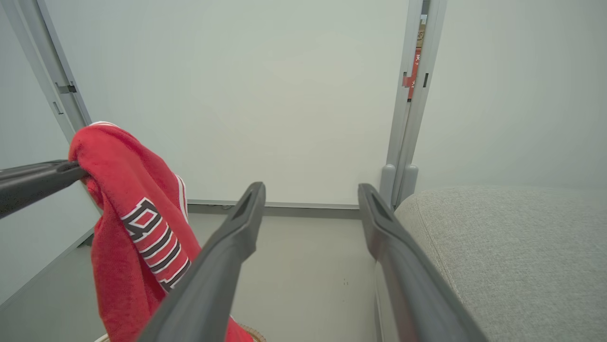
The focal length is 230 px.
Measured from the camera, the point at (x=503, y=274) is 24.4 centimeters away.
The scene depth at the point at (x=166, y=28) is 58.8 centimeters.
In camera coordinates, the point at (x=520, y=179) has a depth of 68.6 centimeters.
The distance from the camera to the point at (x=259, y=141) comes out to 71.6 centimeters.
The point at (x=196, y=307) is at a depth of 5.7 centimeters.
